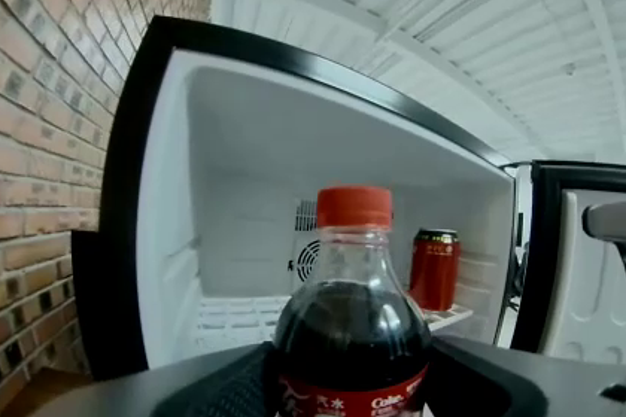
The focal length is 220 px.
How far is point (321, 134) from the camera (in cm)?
17.9
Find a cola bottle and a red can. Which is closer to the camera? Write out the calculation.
Cola bottle: at (352, 343), depth ≈ 7.5 cm
Red can: at (435, 255), depth ≈ 27.6 cm
Depths: 7.5 < 27.6
Answer: cola bottle
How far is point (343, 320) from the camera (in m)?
0.080
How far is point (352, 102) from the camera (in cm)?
13.6
